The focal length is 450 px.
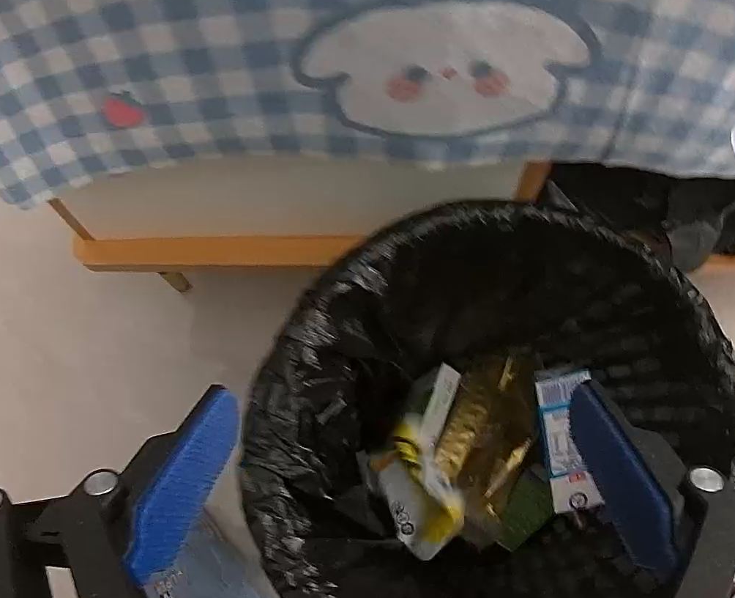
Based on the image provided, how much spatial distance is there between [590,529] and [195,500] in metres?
0.329

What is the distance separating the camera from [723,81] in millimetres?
147

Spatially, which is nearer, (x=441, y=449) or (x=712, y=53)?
(x=712, y=53)

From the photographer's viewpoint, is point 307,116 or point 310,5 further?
point 307,116

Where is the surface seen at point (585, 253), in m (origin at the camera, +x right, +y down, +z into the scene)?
(0.136, -0.027, 0.259)

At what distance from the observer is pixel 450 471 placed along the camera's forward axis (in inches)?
13.71

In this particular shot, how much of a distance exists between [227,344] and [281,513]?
345 millimetres

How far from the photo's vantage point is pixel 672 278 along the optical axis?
22.8 cm

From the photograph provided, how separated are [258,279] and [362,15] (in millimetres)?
424

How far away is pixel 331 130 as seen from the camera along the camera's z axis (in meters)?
0.206

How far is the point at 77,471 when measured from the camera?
18.09 inches

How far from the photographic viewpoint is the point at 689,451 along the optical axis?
22.4cm

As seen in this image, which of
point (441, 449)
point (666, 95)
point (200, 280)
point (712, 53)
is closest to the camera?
point (712, 53)

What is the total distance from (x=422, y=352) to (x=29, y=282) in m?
0.605

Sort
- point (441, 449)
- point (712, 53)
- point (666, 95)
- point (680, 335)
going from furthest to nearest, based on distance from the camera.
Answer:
point (441, 449), point (680, 335), point (666, 95), point (712, 53)

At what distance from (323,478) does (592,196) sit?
0.294 m

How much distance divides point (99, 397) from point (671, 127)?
24.64 inches

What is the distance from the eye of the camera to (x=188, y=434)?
0.089 metres

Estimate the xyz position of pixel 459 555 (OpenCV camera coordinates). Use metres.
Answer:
(0.081, 0.241, 0.367)

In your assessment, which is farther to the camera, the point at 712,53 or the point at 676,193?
the point at 676,193

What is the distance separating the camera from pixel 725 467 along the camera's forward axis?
18.7 centimetres

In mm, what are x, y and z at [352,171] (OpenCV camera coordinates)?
(-10, -82, 282)

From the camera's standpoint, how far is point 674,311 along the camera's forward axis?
0.231 m
